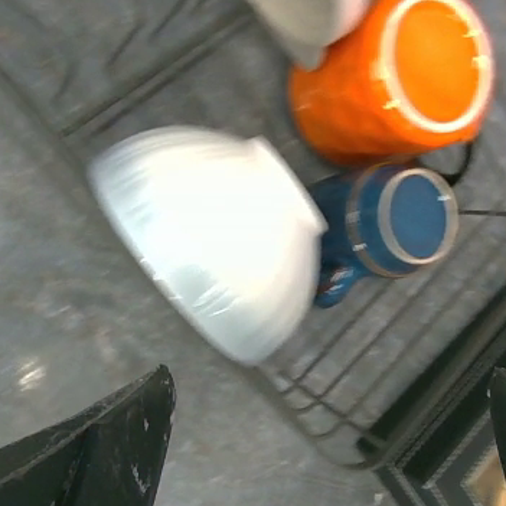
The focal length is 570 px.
Looking at this image, is the dish rack at (114, 49) placed to the right or the left of the dark blue mug at (389, 212)?
Answer:
Left
Which direction, right or left, gets the dish rack at (114, 49) over to the white bowl at (216, 219)?
Answer:
Right
quick one: in the image, would the white bowl at (216, 219) go down or up to get to the dish rack at (114, 49)?
Answer:
Up
If the orange cup at (402, 90) were picked up and set down at the white bowl at (216, 219), which way would it have moved across the image: left or right?
Answer:
Left
The orange cup at (402, 90) narrower than 0.053 metres?
Answer:
No
Suppose the fingers open to 0.2 metres. Is the white bowl at (216, 219) too wide to slip between them?
Answer:
No
To get to the dish rack at (114, 49), does the dark blue mug at (389, 212) need to travel up or down in the frame?
Answer:
Up
